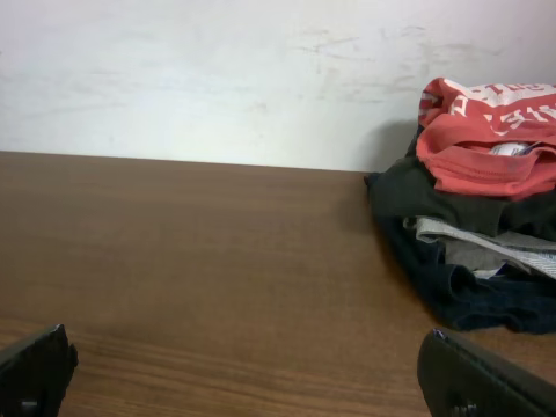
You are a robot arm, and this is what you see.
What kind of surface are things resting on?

They are resting on a brown wooden surface.

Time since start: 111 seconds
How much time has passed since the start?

111 seconds have passed since the start.

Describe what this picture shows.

A pile of clothes, with a red printed one on top of darker ones, sits at the right of a brown wooden surface against a pale wall, with two dark gripper tips at the bottom corners.

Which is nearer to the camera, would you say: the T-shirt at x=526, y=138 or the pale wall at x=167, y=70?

T-shirt

